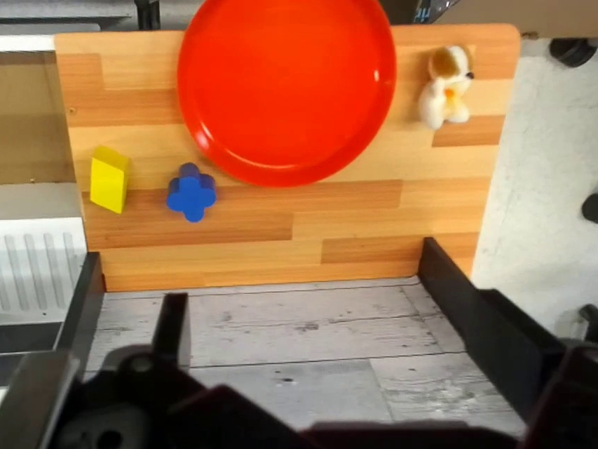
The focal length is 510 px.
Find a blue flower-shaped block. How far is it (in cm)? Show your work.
Location: (191, 195)
Edge pixels: (179, 212), (204, 174)
Size in pixels = √((204 - 179)² + (212 - 174)²) = 45 px
True size ≈ 4.0 cm
Distance from the camera = focal length · true size / size in pixels = 510 · 4.0 / 45 = 45.3 cm
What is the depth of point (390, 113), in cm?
45.8
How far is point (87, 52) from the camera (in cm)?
41.6
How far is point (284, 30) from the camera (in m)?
0.416
